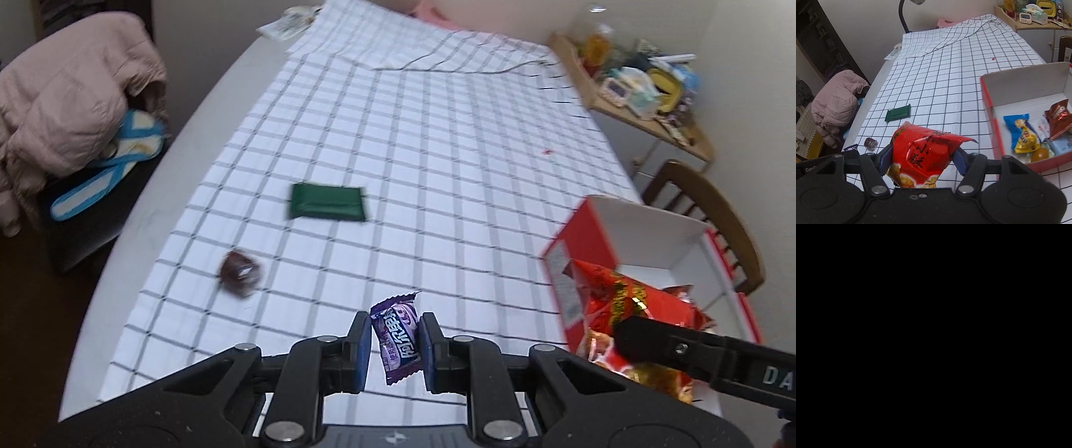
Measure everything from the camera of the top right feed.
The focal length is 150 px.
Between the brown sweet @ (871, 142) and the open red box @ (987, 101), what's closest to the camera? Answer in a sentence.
It looks like the open red box is nearer.

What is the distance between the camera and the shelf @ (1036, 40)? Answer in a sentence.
Its depth is about 63.9 centimetres.

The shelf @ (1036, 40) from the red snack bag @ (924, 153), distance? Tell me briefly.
Close to 92.4 centimetres.

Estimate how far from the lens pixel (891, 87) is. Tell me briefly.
About 61.7 centimetres from the camera.

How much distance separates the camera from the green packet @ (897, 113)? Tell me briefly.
Close to 47.4 centimetres.

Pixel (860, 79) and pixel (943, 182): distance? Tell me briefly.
approx 108.4 centimetres

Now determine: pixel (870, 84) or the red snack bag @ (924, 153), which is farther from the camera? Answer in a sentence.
Pixel (870, 84) is farther.

